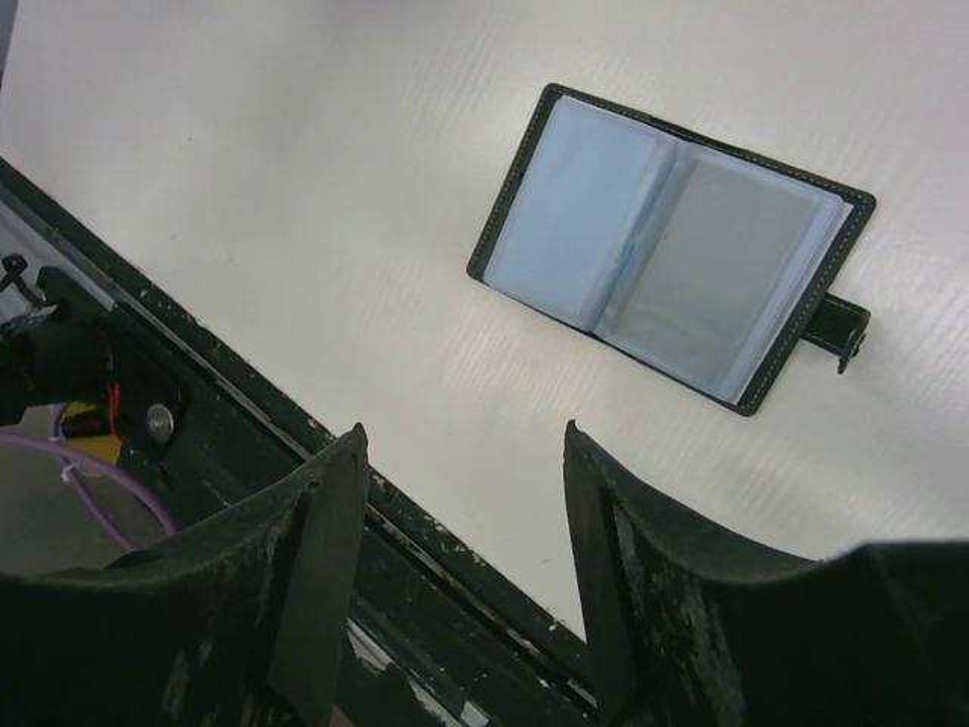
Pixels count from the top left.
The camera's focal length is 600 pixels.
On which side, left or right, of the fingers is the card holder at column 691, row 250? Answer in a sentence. Compared with the jaws, the card holder is off to the right.
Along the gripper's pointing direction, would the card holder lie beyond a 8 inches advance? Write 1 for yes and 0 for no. 0
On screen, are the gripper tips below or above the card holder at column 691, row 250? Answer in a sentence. In the 2D image, the gripper tips are below the card holder at column 691, row 250.
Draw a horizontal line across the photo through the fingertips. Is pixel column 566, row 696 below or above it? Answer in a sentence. In the photo, pixel column 566, row 696 is below the fingertips.
